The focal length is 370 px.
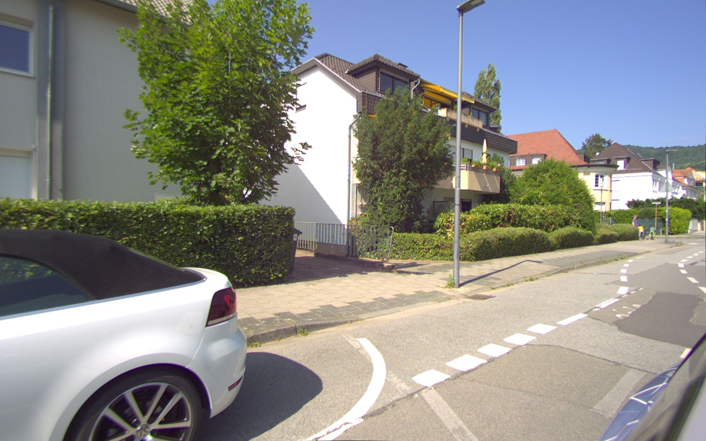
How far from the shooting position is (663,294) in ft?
23.3

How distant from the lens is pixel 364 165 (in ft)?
47.2

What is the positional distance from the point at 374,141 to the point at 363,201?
374 centimetres

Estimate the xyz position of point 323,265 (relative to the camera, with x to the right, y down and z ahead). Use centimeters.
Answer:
(-65, 125, 959)

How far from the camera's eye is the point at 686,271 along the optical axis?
400 inches

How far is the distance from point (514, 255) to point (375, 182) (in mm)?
5661

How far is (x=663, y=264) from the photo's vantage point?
12.0 meters

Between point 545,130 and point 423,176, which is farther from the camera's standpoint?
point 545,130

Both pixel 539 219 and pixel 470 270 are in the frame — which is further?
pixel 539 219

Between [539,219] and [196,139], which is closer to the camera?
[196,139]

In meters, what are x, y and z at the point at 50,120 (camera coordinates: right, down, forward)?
(-7.06, -2.20, 8.67)

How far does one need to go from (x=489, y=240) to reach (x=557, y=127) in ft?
140

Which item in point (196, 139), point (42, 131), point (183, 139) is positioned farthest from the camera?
point (42, 131)

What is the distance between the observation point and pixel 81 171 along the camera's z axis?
9.39 meters

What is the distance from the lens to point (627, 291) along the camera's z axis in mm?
7299

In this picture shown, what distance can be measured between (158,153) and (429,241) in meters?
8.88

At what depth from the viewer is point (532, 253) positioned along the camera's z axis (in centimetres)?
1374

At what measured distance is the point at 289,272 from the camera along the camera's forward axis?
759cm

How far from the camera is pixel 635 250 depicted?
650 inches

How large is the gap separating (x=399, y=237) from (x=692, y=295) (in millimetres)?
8153

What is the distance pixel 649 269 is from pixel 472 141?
39.9ft

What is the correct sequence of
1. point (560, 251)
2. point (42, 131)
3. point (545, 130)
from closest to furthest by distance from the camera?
point (42, 131) < point (560, 251) < point (545, 130)

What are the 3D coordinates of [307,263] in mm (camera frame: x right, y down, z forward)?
(-1122, 1232, 9956)
